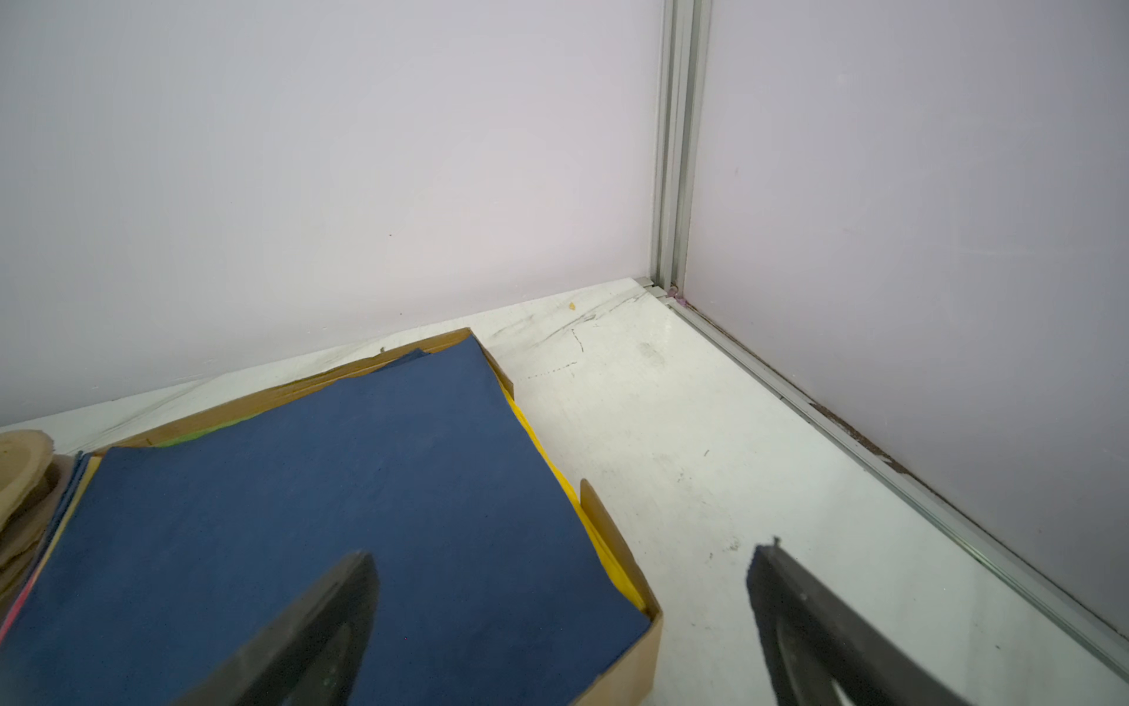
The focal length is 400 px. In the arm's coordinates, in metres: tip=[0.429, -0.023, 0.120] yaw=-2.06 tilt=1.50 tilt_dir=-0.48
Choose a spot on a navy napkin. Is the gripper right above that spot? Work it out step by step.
Navy napkin: at (341, 500)
Spot straight below the gripper: (573, 683)
Offset right in the image: about -0.104 m
Offset up in the image: about 0.065 m
Image right, in the arm's axes = (cos(yaw), sin(yaw)) = (cos(-2.06), sin(-2.06)) = (-0.470, -0.883)
Image up, in the arm's axes = (-sin(yaw), cos(yaw)) = (0.883, -0.470)
Move = offset right * image right + offset up * image up = -0.104 * (-0.470, -0.883) + 0.065 * (0.883, -0.470) = (0.106, 0.061) m
New position = tip + move = (0.429, -0.023) + (0.106, 0.061) = (0.535, 0.038) m
Length of the move = sqrt(0.106^2 + 0.061^2) = 0.122 m
Lined up (within 0.02 m)? 0.122 >= 0.02, so no
